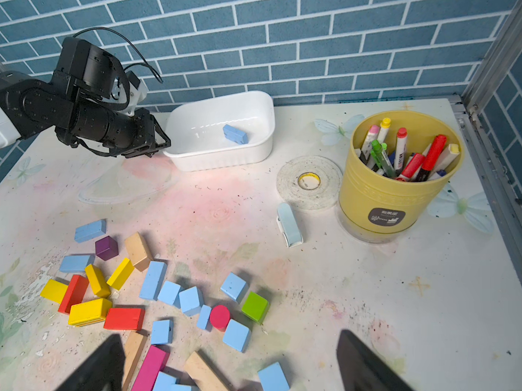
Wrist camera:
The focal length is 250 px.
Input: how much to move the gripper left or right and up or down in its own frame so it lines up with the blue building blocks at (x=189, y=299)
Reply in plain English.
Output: It's 55 mm to the left and 212 mm down in the gripper's frame.
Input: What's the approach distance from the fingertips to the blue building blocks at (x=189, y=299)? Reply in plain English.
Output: Around 216 mm to go.
